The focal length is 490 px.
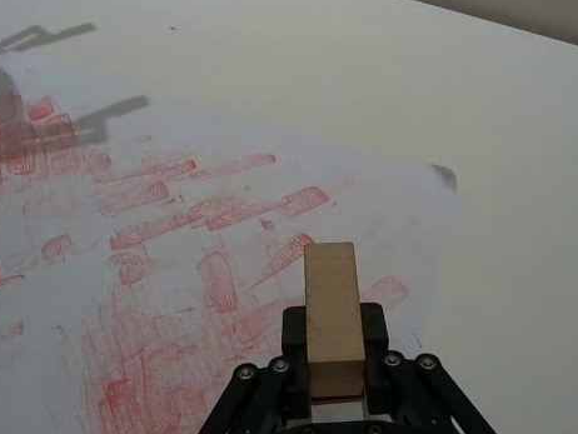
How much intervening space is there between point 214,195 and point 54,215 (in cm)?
6.9

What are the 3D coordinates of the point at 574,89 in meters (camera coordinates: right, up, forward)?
(0.172, 0.077, 0.279)

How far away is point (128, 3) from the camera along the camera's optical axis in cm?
32.0

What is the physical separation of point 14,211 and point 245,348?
0.396 feet

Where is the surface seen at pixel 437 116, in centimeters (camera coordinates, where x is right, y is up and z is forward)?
(8.1, 5.5, 26.1)

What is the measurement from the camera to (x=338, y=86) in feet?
0.900

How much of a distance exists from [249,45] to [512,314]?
209 mm

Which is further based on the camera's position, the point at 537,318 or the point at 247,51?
the point at 247,51

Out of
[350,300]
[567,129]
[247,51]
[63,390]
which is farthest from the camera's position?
[247,51]

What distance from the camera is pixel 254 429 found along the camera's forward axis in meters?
0.125

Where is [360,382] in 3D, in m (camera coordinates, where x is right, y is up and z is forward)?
(0.023, -0.052, 0.155)

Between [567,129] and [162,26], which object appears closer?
[567,129]

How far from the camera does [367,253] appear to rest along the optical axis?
0.213m

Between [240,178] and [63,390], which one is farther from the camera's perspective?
[240,178]

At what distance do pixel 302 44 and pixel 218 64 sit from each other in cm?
5.4

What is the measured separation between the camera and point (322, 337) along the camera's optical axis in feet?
0.506

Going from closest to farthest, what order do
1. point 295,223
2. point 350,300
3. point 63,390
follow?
1. point 350,300
2. point 63,390
3. point 295,223

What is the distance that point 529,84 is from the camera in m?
0.281

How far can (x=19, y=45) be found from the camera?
0.291 metres

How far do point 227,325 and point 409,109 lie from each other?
153mm

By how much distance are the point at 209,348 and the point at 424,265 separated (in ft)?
0.310

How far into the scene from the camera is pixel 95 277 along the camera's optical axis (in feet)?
0.674

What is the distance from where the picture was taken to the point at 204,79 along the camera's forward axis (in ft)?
0.906
